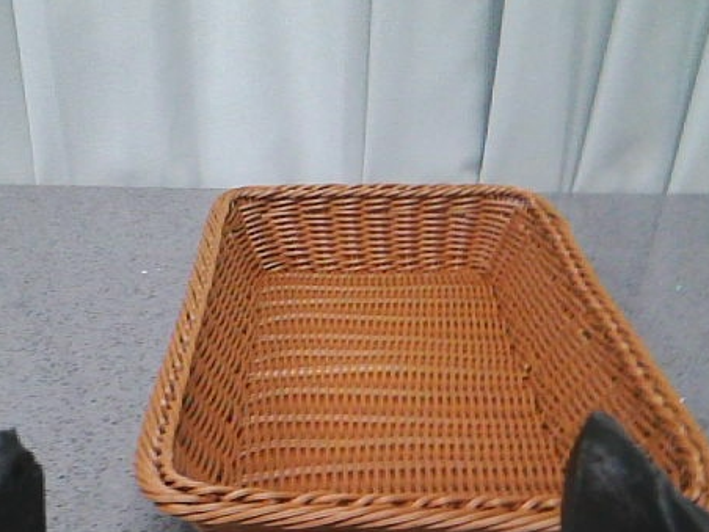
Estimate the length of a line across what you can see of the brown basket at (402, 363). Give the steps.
True span ≈ 24.4 cm
Edges: (157, 380), (659, 370)
Span in the image = √((659 - 157)² + (380 - 370)²) = 502 px
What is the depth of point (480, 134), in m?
0.732
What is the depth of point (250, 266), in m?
0.556
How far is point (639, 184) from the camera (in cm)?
77.1
